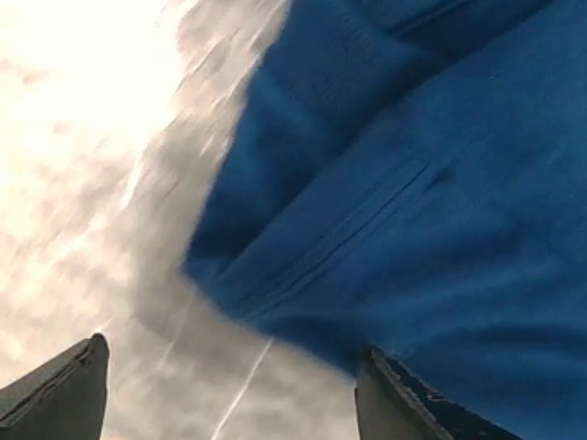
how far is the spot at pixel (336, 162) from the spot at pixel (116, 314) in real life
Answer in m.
0.070 m.
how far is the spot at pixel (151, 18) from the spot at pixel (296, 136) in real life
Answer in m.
0.038 m.
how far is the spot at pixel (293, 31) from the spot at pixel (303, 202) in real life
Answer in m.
0.036 m.
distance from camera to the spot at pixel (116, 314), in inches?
6.4 in.
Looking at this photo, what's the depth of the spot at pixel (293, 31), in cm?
13.1 cm.
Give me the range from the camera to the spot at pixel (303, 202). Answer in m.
0.145 m.
